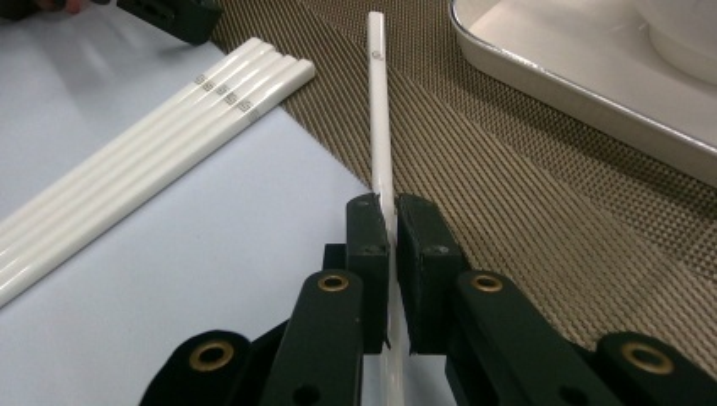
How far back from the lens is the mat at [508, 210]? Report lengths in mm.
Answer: ~122 mm
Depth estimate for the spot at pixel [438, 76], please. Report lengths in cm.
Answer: ~15.5 cm
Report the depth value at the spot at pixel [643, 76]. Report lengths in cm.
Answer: ~14.1 cm
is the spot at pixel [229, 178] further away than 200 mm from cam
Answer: no
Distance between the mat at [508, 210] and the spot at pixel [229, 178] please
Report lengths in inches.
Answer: ~4.0 in
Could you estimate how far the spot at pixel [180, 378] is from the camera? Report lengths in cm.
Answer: ~5.0 cm
